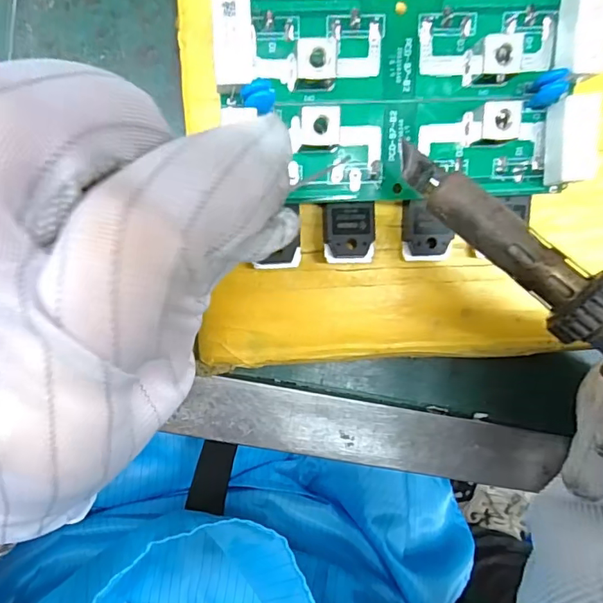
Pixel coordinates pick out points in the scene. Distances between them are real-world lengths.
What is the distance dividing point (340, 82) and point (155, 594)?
9.99 inches

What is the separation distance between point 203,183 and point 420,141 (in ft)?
0.293

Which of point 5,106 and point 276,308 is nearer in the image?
point 5,106

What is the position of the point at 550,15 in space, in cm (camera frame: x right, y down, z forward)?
(6.8, -7.8, 15.9)

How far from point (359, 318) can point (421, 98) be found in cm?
6.7

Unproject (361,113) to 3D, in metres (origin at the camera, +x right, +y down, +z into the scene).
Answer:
(0.016, -0.053, 0.152)

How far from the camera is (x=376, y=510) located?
327mm

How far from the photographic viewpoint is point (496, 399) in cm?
19.1

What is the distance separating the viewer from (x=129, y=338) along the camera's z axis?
0.081 m

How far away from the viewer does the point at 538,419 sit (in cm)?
18.7

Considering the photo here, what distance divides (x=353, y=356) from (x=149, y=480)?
0.212 metres

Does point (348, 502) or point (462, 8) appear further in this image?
point (348, 502)

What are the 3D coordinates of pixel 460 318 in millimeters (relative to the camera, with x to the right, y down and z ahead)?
(53, 7, 174)

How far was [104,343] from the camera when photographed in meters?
0.078

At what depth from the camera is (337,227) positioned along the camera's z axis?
0.510ft

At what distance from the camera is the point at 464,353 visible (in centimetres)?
17.6

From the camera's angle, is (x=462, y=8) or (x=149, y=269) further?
(x=462, y=8)

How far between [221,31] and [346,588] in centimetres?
23.8

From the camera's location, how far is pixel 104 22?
0.157 meters

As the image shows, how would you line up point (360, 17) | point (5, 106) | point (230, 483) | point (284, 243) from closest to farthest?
point (5, 106), point (284, 243), point (360, 17), point (230, 483)

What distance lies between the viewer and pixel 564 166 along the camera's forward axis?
0.509ft

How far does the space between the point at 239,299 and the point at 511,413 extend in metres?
0.114

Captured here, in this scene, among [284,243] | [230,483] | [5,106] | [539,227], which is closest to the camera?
[5,106]
